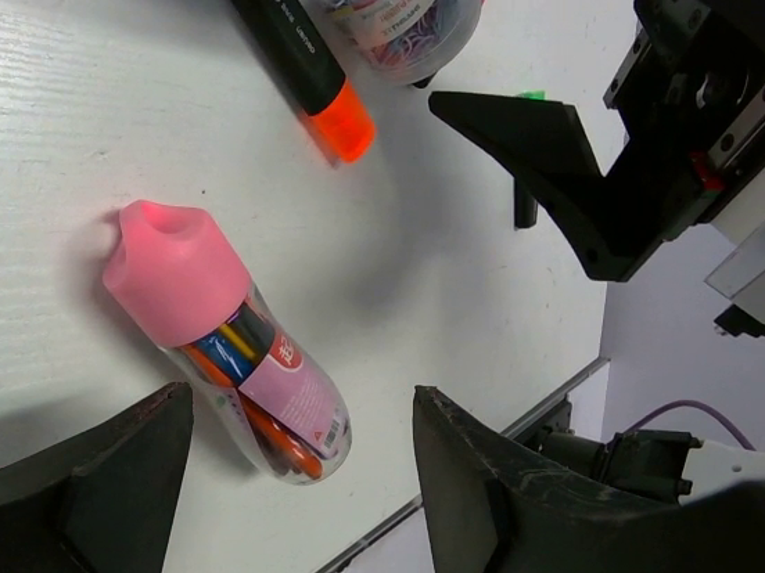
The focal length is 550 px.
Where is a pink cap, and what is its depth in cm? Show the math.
Position in the image: (178, 276)
Edge pixels: (123, 209), (219, 324)
Apparent size = √((219 − 123)² + (324 − 209)²) = 150 px
Physical size ≈ 4.7 cm
Depth = focal length × physical size / apparent size = 550 × 4.7 / 150 = 17.2 cm
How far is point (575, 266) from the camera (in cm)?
59.8
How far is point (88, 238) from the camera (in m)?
0.183
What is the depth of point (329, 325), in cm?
28.8
